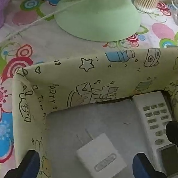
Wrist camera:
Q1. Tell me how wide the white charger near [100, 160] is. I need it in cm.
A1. 3.7 cm

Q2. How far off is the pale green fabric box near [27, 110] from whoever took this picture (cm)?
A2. 13.3 cm

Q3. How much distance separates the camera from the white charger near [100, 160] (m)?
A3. 0.169 m

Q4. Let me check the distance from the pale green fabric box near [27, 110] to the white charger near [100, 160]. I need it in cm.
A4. 8.9 cm

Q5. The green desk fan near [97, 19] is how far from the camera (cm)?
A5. 27.1 cm

